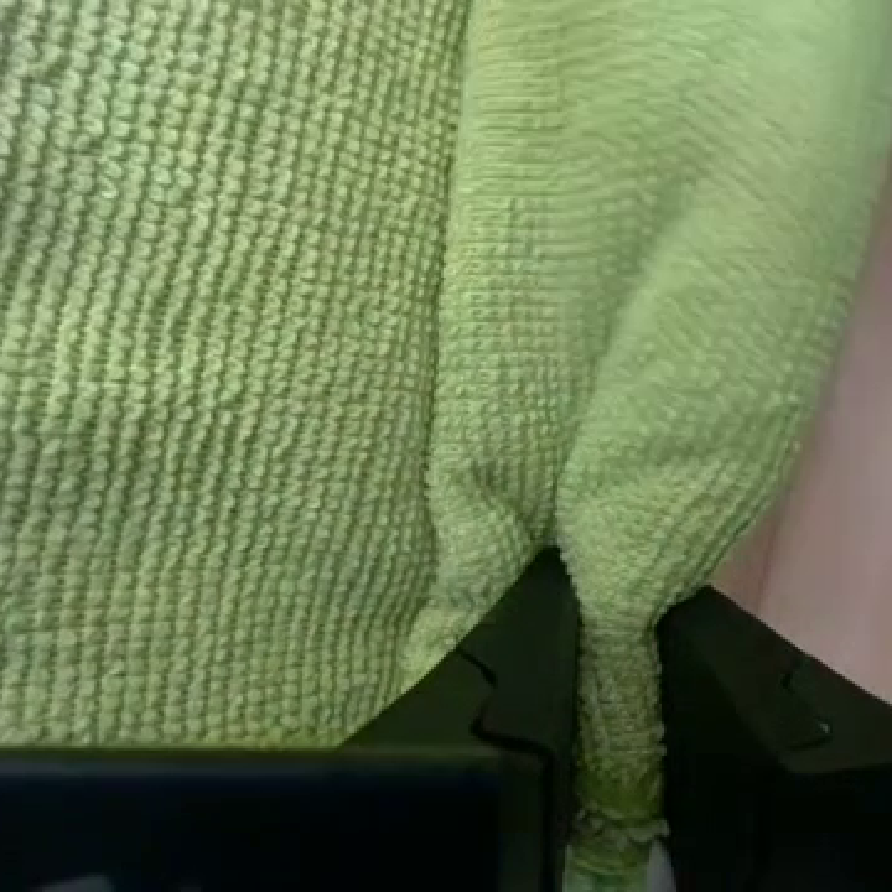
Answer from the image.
Looking at the image, how far left or right of the fingertips is the roll at 675,296? [mm] Roughly is fine.
right 4 millimetres
What is the distance between the camera and the roll at 675,296?
[1] 23 millimetres [2] 44 millimetres [3] 85 millimetres
[3]
